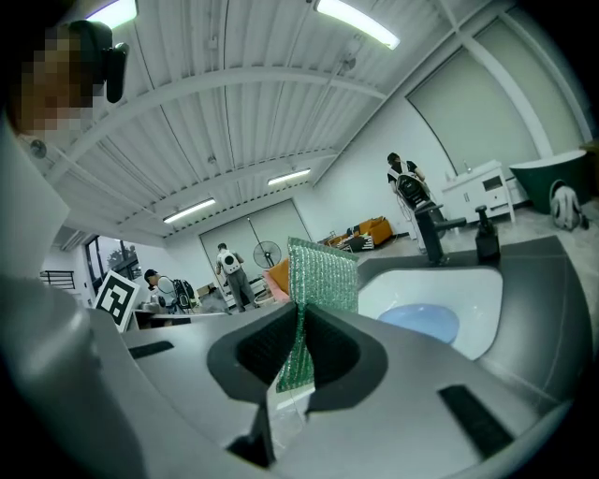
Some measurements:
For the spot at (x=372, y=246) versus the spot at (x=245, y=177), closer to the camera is the spot at (x=245, y=177).
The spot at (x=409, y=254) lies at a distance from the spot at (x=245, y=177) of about 11 feet.
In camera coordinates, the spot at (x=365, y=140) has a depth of 9 feet.
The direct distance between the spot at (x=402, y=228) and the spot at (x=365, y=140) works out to 7 feet.
